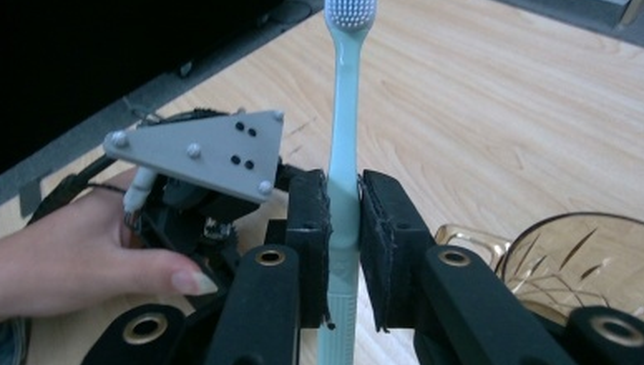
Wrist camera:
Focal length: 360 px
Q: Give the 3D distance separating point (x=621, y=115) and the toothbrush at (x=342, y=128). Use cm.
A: 31.0
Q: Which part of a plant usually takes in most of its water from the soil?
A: The roots take in most of a plant's water from the soil.
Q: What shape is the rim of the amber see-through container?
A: Its rim is round.
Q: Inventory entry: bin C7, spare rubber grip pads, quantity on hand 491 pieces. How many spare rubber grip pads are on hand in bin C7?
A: There are 491 pieces on hand in bin C7.
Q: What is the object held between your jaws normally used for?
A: Brushing teeth.
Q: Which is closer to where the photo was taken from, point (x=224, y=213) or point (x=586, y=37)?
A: point (x=224, y=213)
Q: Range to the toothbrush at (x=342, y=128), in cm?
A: 10.4
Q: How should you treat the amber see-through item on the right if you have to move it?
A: Gently, without knocking it.
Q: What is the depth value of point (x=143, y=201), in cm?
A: 17.9
